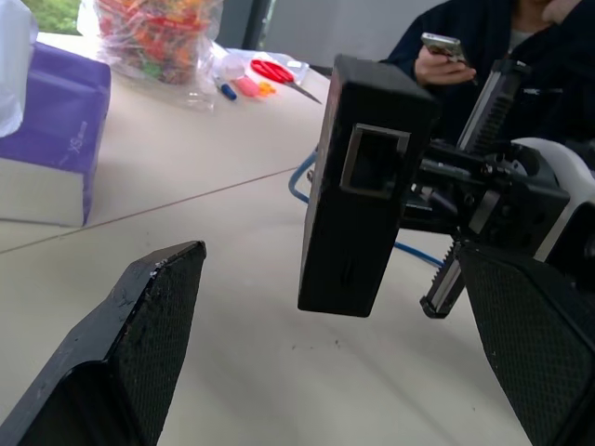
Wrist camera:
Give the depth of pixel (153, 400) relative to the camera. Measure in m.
0.068 m
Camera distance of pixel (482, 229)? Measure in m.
0.134 m
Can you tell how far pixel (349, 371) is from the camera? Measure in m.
0.220 m
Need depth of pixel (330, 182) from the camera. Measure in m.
0.098 m
